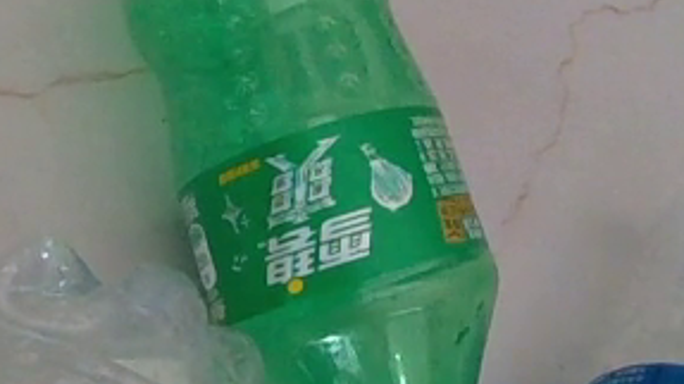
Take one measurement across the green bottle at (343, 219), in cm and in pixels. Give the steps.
True span ≈ 5.6 cm
Edge pixels: (199, 270), (460, 179)
Span in the image = √((460 - 199)² + (270 - 179)²) = 276 px
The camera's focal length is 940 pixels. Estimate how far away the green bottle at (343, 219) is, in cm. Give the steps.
Depth = focal length × true span / span in the image = 940 × 5.6 / 276 = 19.1 cm
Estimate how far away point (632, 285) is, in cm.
27.7
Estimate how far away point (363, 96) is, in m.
0.185
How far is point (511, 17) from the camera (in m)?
0.307
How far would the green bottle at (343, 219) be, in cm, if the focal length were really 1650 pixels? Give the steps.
Depth = focal length × true span / span in the image = 1650 × 5.6 / 276 = 33.5 cm
